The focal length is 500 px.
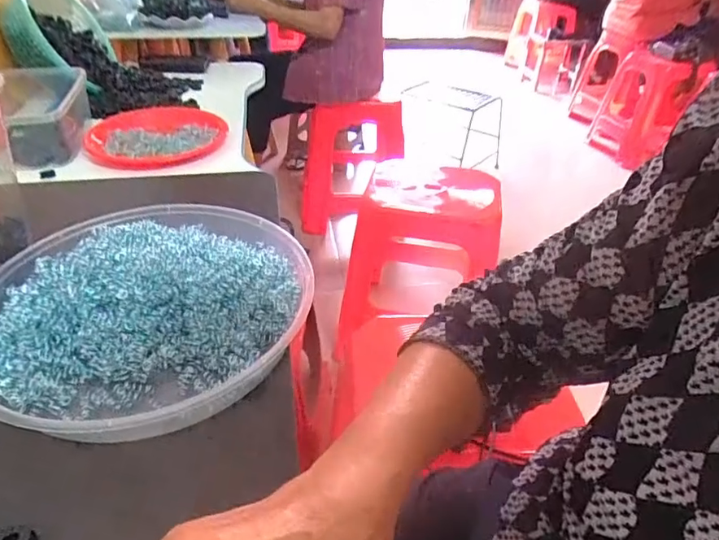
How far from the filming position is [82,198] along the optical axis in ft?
1.866

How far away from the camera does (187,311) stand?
14.07 inches

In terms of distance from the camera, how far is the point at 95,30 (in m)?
1.163

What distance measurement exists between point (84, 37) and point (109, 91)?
0.197 meters

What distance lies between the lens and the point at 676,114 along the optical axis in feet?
7.589

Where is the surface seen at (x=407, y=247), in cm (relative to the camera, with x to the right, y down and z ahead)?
(14.2, -6.6, 146.2)

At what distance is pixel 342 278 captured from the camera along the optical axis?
158.3 centimetres

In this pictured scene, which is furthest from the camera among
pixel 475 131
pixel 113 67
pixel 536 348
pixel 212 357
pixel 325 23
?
pixel 475 131

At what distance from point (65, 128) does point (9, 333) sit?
24.27 inches

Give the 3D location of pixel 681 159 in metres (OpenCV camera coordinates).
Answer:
(0.142, -0.049, 0.219)

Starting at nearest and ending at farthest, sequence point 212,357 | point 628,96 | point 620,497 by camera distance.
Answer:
point 620,497 → point 212,357 → point 628,96

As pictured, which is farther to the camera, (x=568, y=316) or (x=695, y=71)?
(x=695, y=71)

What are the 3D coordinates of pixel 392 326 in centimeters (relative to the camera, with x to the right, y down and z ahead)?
(5.2, 8.9, 78.2)

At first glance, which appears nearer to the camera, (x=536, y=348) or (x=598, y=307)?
(x=598, y=307)

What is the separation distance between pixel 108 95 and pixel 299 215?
1042mm

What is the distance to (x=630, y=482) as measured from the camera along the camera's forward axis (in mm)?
220

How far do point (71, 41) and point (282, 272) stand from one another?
1.026m

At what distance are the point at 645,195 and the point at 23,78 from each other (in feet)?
3.888

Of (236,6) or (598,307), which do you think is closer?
(598,307)

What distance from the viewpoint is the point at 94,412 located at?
0.310 m

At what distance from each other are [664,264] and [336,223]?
69.91 inches

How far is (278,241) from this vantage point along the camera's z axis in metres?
0.429

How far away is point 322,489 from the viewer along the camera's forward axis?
19.1cm
